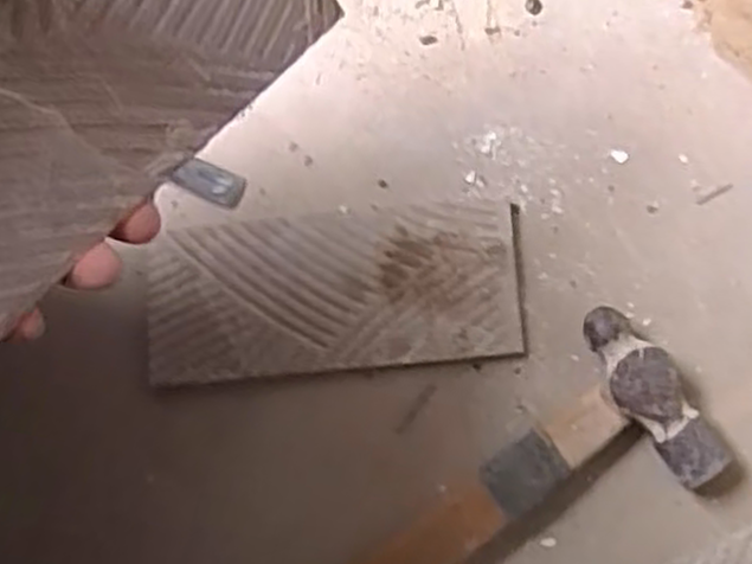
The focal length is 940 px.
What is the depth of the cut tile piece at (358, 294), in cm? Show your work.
Edge pixels: (146, 308), (521, 277)
True size: about 23.5 cm
Size in the image = sqrt((521 - 146)^2 + (308 - 277)^2) = 376 px
Depth = focal length * true size / size in the image = 940 * 23.5 / 376 = 58.8 cm
